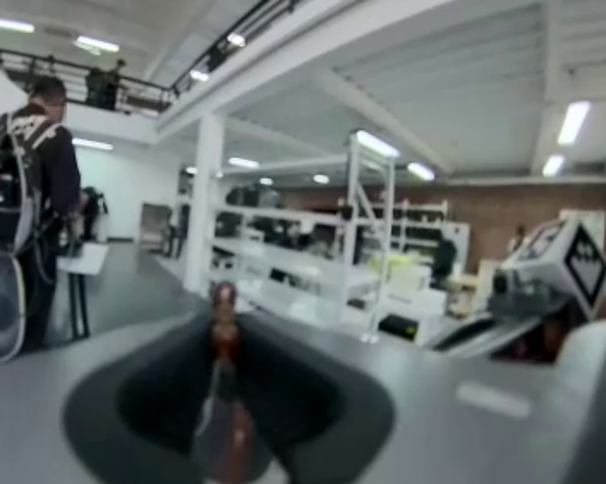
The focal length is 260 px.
Query: Need the closer of the spot at pixel 376,145 and the spot at pixel 351,222 to the camera.
Result: I'd say the spot at pixel 351,222.
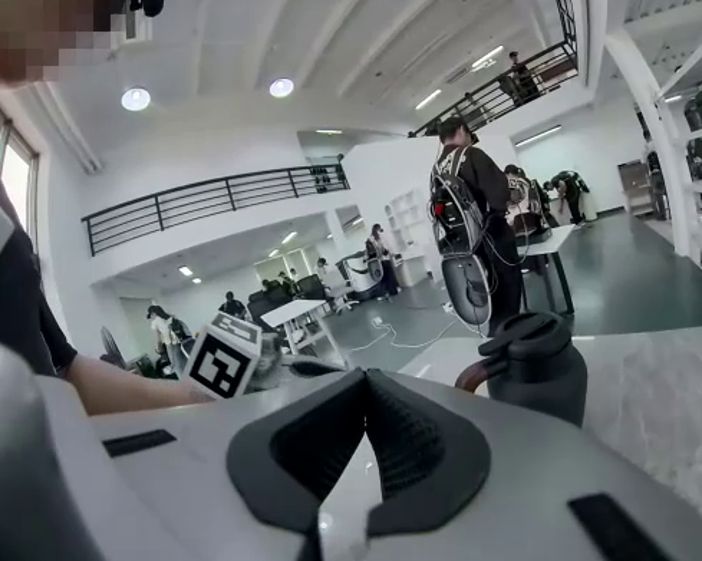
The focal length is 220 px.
Query: Need the closer of the spot at pixel 369,220 and the spot at pixel 230,218 to the camera.
Result: I'd say the spot at pixel 230,218.
